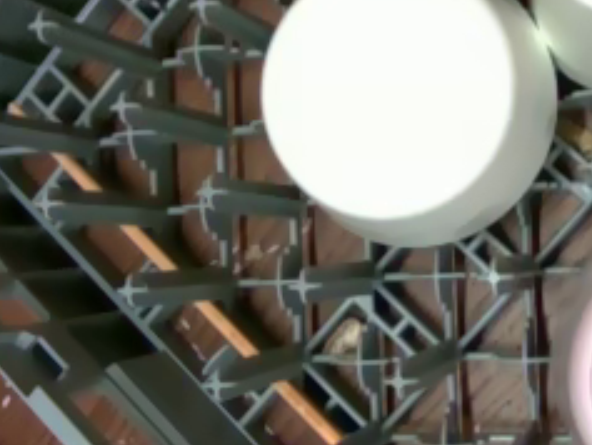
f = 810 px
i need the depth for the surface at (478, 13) 0.285 meters
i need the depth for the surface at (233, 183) 0.338 meters
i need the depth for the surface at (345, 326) 0.393 meters
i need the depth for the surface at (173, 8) 0.423 meters
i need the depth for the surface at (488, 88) 0.285 meters
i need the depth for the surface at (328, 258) 0.403 meters
